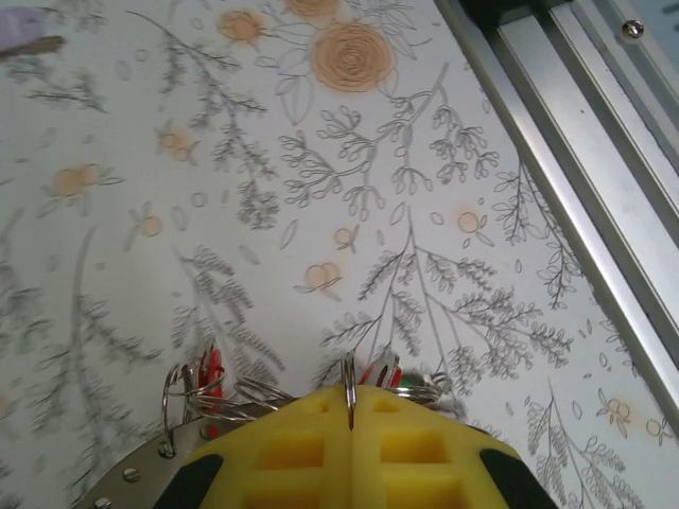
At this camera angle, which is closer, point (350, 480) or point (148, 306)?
point (350, 480)

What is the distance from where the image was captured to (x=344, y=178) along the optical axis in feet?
0.60

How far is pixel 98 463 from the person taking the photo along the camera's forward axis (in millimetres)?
152

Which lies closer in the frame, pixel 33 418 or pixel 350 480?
pixel 350 480

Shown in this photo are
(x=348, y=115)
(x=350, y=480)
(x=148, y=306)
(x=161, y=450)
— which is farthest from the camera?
(x=348, y=115)

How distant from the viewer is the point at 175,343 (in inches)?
6.44

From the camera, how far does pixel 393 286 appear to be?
0.17 metres

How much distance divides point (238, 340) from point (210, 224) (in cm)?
5.1

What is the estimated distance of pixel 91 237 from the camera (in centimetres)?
17.2

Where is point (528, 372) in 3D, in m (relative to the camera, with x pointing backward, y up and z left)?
(-0.165, -0.047, -0.075)

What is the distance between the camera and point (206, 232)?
0.17 meters

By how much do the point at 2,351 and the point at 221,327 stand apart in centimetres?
8.5

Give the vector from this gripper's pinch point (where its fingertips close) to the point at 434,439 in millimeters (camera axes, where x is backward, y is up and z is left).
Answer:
(23, 3, -14)

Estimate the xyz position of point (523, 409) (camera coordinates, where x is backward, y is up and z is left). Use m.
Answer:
(-0.162, -0.061, -0.071)

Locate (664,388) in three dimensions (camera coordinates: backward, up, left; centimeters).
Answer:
(-16.4, -5.4, -12.9)

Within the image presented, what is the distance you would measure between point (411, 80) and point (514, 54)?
0.05 m

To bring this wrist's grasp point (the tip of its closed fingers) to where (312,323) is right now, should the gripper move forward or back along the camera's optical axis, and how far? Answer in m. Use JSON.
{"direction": "forward", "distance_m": 0.073}

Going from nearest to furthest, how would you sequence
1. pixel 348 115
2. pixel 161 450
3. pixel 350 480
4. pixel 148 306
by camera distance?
pixel 350 480, pixel 161 450, pixel 148 306, pixel 348 115

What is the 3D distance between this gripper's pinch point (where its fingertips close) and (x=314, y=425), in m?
0.02

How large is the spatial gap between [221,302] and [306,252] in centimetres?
4.0

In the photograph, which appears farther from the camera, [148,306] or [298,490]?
[148,306]

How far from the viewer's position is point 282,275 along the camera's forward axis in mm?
171

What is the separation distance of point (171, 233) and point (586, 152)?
0.19m

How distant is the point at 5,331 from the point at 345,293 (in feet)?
0.45

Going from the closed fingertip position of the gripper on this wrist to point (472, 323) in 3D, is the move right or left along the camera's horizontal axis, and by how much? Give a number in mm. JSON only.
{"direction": "right", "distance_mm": 51}

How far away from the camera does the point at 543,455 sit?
158 mm

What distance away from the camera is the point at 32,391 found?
15.8cm
